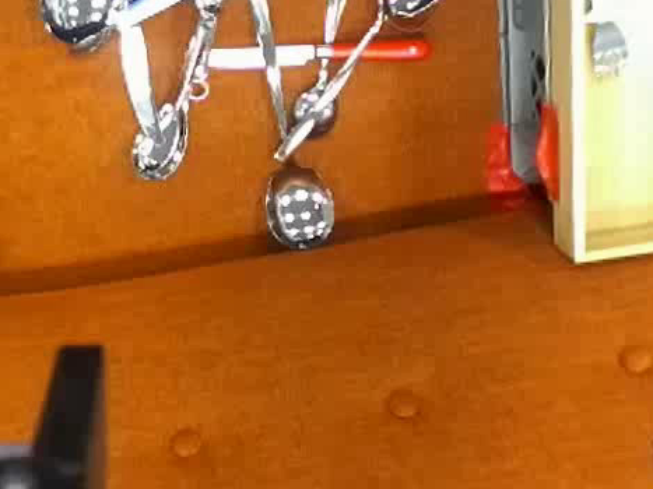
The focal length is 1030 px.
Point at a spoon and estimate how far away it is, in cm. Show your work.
Location: (295, 204)
Opposite edges: (299, 165), (299, 249)
Size in pixels = 249 − 165 = 84 px
Actual size ≈ 7.9 cm
Distance = focal length × actual size / size in pixels = 1030 × 7.9 / 84 = 96.9 cm
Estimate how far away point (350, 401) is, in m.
0.782
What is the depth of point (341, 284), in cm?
91.1
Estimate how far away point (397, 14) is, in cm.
88.7
